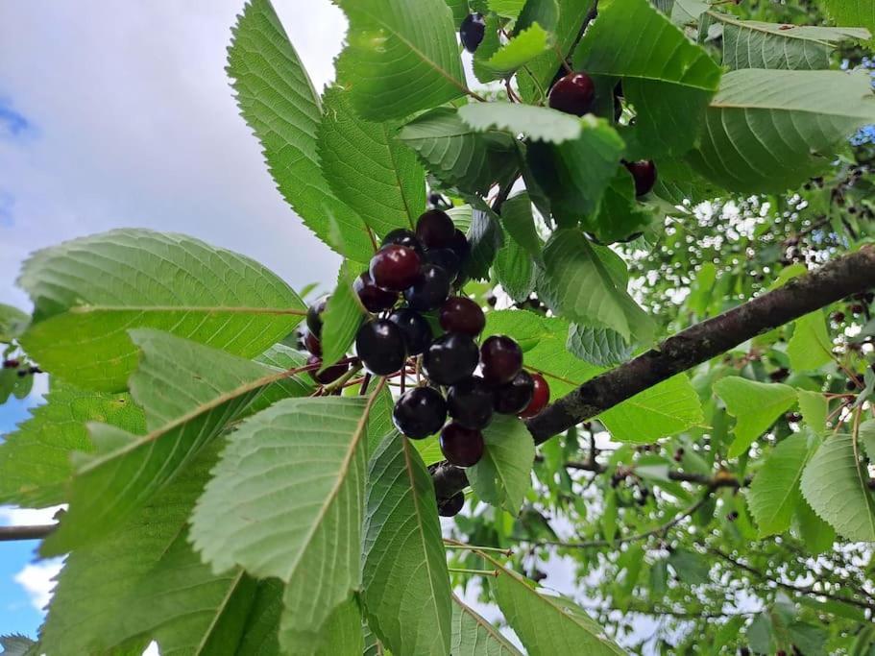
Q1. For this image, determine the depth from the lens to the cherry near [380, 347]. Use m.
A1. Somewhere near 0.309 m.

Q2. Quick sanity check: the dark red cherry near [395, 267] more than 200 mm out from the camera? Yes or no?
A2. yes

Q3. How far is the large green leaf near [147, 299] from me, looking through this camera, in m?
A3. Roughly 0.301 m.

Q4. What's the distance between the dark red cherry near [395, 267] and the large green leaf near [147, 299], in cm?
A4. Close to 8.0 cm.

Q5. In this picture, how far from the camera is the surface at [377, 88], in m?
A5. Estimated at 0.301 m.

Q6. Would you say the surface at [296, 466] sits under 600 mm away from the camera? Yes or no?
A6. yes

